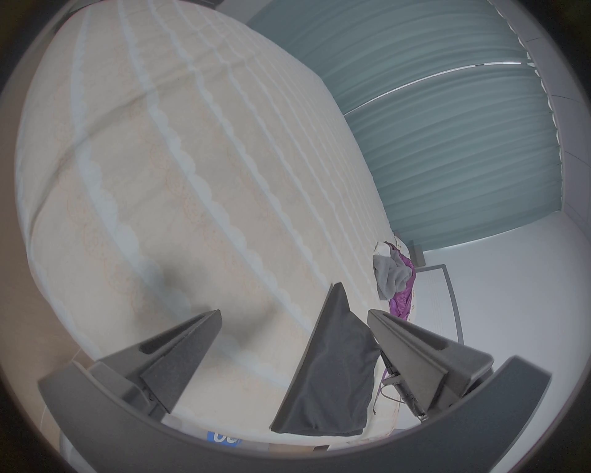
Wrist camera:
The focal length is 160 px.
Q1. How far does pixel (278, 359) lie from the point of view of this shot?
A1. 0.151 m

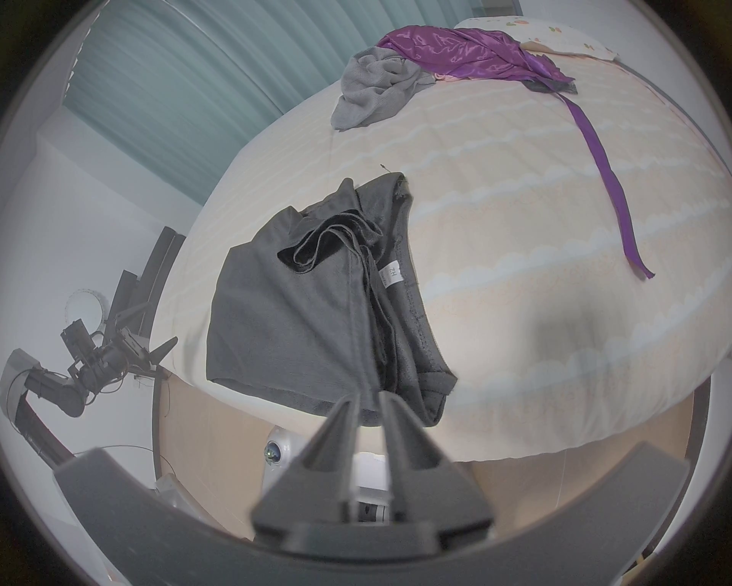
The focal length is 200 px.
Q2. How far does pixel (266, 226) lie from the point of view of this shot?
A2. 0.247 m

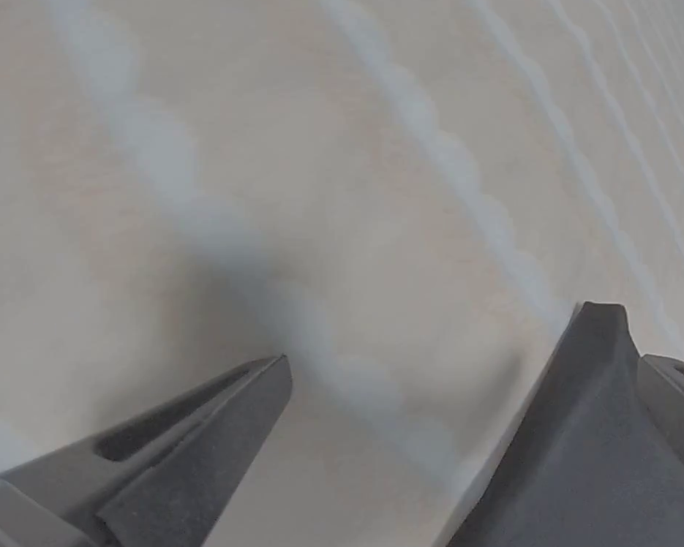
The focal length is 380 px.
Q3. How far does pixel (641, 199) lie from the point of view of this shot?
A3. 0.188 m

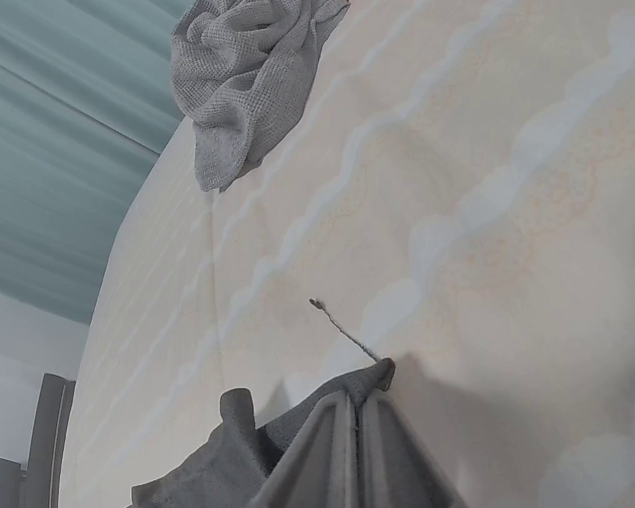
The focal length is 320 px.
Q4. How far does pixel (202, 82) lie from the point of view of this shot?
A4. 0.251 m

